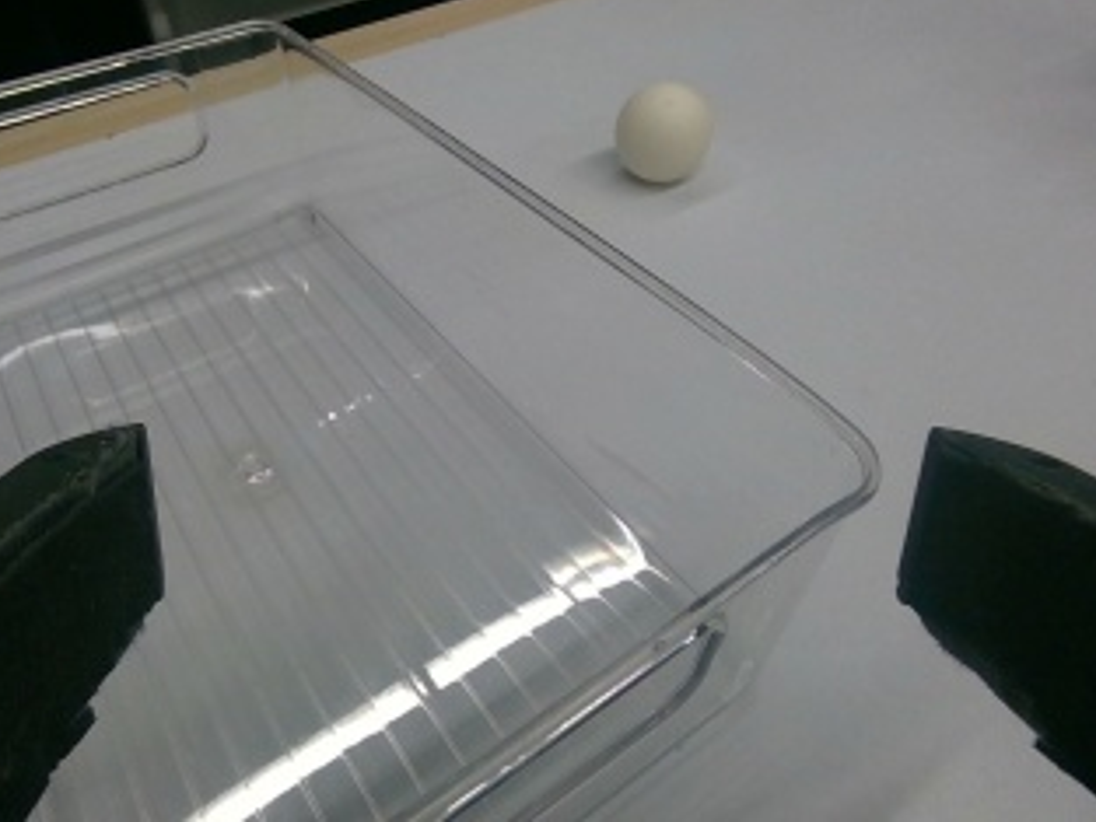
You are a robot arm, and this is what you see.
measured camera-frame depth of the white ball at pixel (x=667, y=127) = 12.2 in
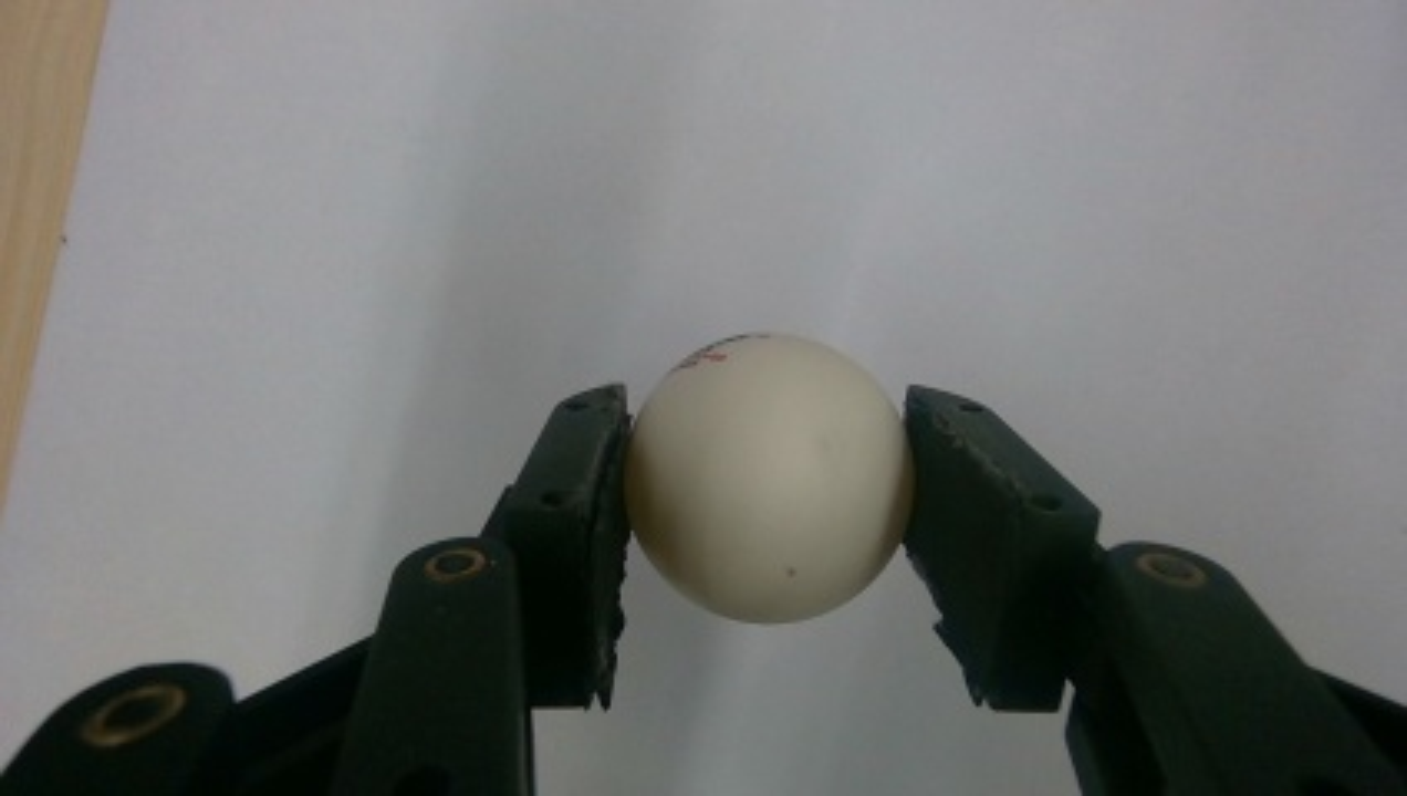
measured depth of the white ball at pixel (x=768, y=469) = 3.1 in
